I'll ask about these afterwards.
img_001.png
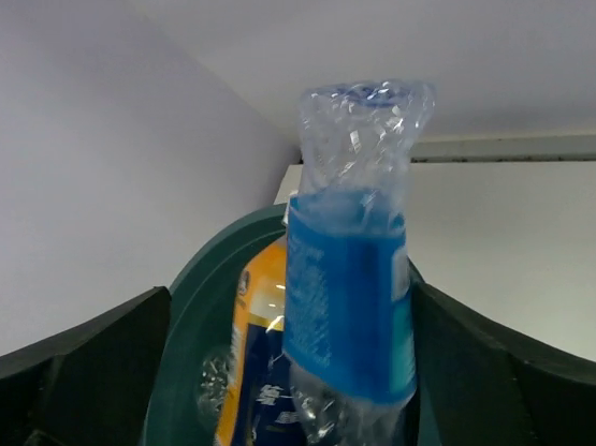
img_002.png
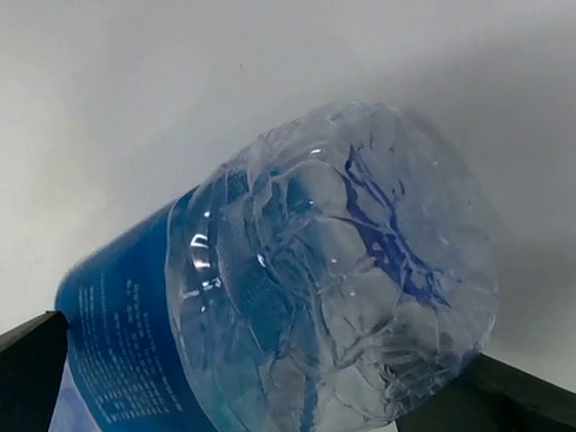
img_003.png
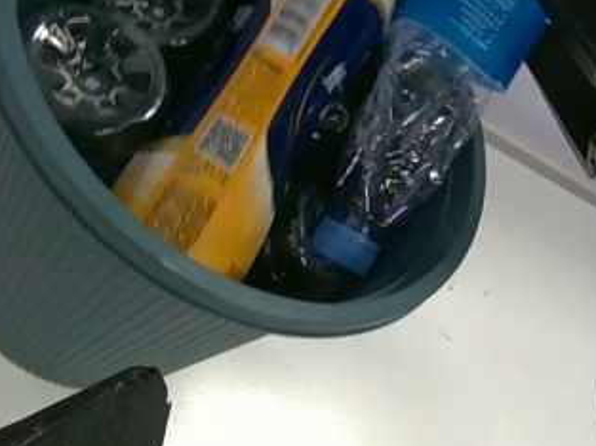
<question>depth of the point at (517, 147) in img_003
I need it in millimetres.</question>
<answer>821 millimetres</answer>
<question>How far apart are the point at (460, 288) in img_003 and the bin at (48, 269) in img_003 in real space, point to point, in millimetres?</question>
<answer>444 millimetres</answer>
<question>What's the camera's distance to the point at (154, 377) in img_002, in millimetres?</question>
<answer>117 millimetres</answer>
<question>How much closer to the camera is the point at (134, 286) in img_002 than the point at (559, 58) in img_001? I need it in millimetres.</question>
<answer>234 millimetres</answer>
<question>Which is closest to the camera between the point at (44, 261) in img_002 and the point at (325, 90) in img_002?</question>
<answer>the point at (325, 90) in img_002</answer>
